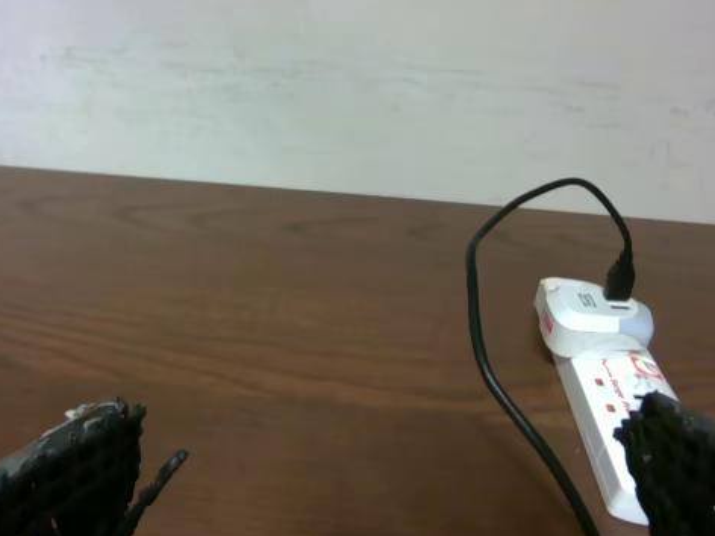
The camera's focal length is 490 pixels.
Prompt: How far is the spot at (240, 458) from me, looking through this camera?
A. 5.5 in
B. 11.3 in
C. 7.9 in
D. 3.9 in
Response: B.

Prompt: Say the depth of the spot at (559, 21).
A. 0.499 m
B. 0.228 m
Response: A.

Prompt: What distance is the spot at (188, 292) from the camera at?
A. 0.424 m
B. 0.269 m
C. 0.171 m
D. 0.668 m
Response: A.

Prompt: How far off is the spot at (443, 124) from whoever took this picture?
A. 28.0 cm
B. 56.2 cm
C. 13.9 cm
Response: B.

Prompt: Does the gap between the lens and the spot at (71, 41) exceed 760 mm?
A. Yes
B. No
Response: B.

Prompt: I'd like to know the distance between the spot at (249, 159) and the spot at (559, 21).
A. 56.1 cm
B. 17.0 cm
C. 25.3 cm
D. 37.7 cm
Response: D.

